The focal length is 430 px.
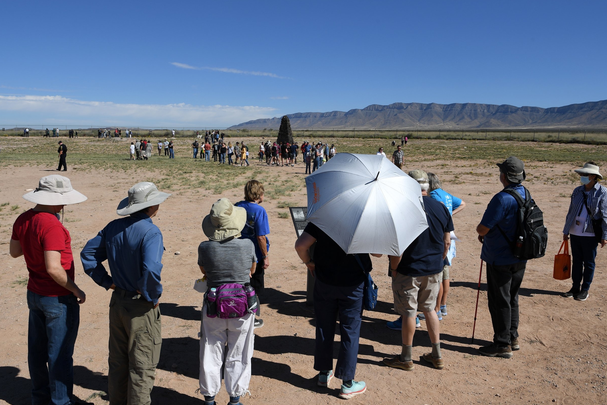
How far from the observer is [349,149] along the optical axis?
46.1 metres

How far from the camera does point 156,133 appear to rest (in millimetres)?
79248

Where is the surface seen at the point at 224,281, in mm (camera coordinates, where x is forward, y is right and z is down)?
(3368, -621, 624)

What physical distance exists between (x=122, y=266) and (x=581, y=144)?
6275 centimetres

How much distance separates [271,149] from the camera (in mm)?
31211

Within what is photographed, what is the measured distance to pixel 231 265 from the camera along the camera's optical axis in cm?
336

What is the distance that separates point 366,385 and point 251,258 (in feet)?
5.92

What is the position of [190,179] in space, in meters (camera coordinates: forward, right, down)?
(21.30, -5.57, -1.11)

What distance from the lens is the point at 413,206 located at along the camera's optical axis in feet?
11.8

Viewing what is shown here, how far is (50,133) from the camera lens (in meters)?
72.6

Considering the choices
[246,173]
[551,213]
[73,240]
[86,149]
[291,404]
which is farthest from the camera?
[86,149]

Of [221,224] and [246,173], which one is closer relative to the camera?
[221,224]

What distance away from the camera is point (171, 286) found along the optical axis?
6793mm

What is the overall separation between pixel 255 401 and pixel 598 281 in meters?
6.21

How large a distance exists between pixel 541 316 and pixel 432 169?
22.0m

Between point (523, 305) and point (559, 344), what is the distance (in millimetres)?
1141

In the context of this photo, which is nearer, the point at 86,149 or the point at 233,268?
the point at 233,268

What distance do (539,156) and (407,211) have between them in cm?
3647

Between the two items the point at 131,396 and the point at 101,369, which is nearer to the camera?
the point at 131,396

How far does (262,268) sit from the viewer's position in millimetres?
5376

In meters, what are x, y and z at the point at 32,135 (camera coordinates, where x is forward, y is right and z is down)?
(68.23, -42.44, -10.35)

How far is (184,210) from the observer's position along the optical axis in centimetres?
1320

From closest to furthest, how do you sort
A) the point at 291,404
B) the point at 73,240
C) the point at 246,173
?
the point at 291,404
the point at 73,240
the point at 246,173
